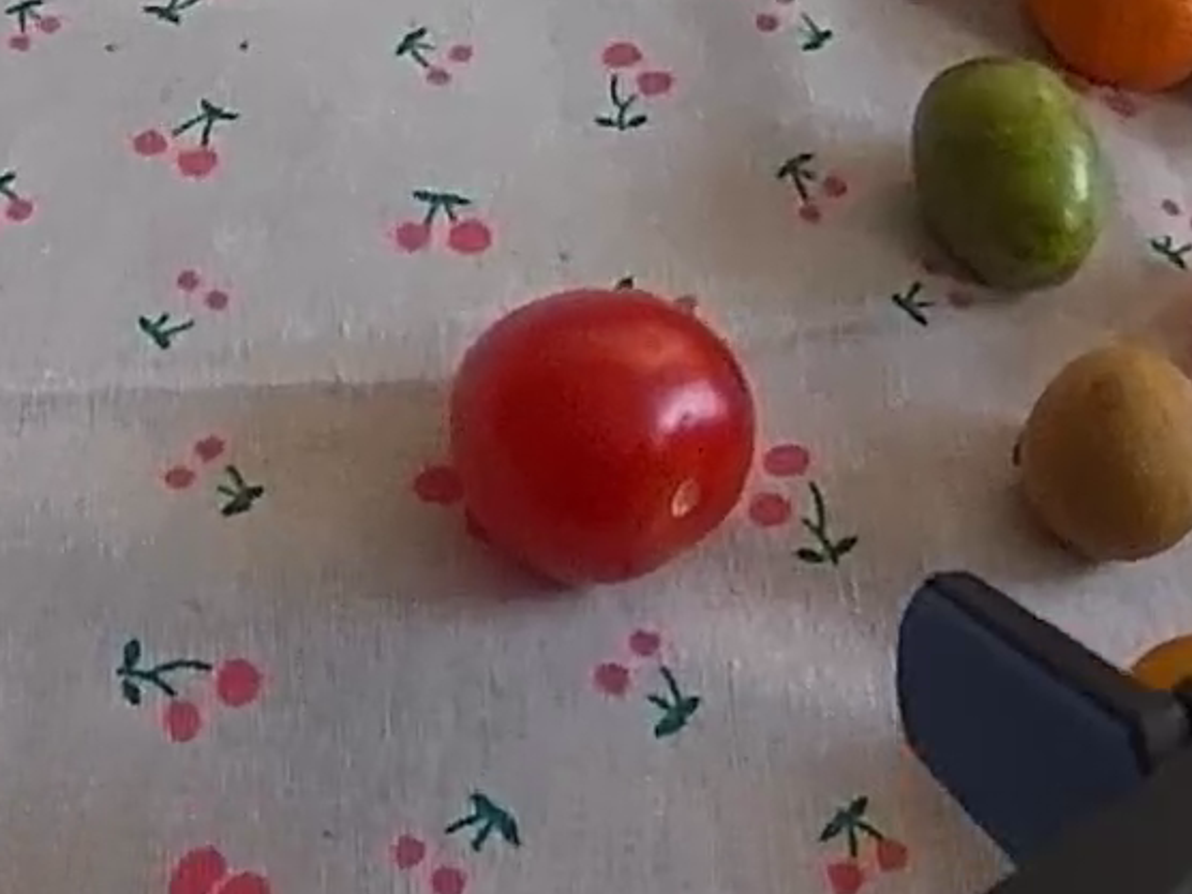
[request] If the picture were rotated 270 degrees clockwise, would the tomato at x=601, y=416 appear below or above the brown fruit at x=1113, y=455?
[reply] below
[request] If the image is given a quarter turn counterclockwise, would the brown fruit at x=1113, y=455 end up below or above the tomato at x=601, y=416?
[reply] above
